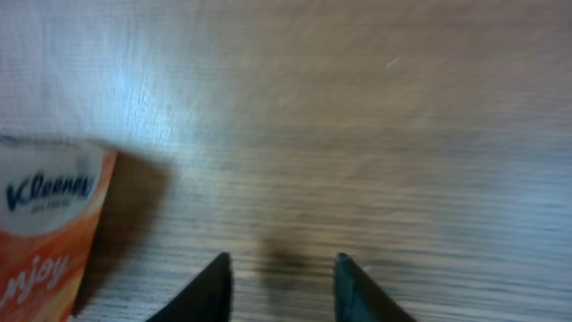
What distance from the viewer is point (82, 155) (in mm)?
99

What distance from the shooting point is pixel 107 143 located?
0.381 feet

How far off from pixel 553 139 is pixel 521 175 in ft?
0.056

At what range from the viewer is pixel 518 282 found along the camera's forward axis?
0.341ft

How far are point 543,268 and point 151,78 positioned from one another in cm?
16.3

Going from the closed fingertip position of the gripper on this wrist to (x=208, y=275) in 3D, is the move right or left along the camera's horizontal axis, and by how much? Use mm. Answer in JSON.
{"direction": "left", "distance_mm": 19}

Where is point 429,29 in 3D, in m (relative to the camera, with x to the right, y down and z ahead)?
(0.054, -0.048, 0.106)

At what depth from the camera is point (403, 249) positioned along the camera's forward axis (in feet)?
0.352

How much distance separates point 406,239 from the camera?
0.107 m

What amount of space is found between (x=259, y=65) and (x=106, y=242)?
0.094m

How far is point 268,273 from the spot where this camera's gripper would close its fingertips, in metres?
0.019

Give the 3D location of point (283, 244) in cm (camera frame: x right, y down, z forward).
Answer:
(0.0, 3.2, 11.1)

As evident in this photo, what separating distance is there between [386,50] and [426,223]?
6.6 centimetres

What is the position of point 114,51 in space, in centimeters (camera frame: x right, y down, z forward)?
(-6.8, -4.4, 11.6)

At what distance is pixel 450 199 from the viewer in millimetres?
106

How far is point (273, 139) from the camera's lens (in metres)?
0.111

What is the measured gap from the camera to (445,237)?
0.106 m

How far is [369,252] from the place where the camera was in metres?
0.108

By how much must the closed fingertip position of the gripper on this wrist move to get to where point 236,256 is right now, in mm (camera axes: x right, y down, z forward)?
(-18, 2, 18)

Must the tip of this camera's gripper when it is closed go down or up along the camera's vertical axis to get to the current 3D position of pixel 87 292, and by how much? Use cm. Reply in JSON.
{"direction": "down", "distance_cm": 1.9}

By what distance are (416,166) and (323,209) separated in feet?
0.124

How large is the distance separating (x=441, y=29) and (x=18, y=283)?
160 millimetres
